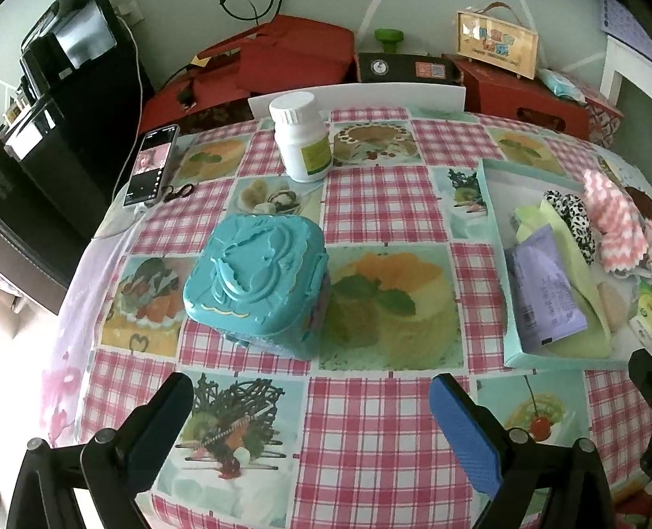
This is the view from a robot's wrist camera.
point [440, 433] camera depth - 16.4 centimeters
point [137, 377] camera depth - 21.6 centimeters
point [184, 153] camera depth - 43.6 centimeters
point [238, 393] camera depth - 20.3 centimeters
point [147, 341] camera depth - 23.6 centimeters
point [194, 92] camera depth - 51.1 centimeters
